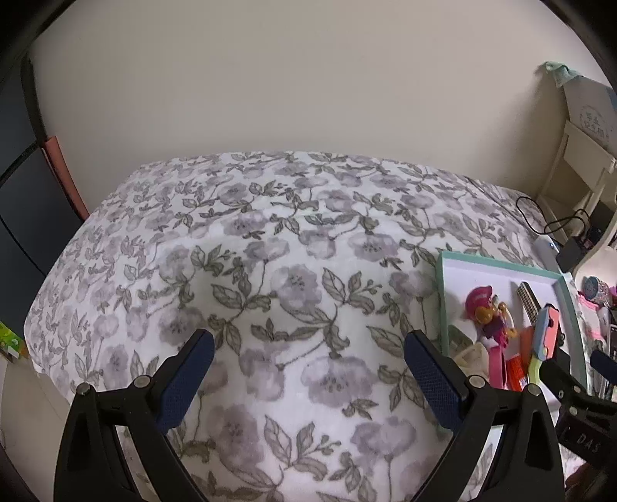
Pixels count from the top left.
The surface at (464, 353) lies at roughly 0.188 metres from the camera.
The estimated depth of the surface at (273, 288) from the camera is 0.306 metres.
In this image, the depth of the surface at (236, 332) is roughly 0.269 metres.
Relative to the camera, the surface at (333, 358) sits at a depth of 0.245 metres.
The surface at (272, 204) sits 0.417 metres from the camera.
Of the surface at (208, 276) and the surface at (399, 195), the one nearer the lens is the surface at (208, 276).
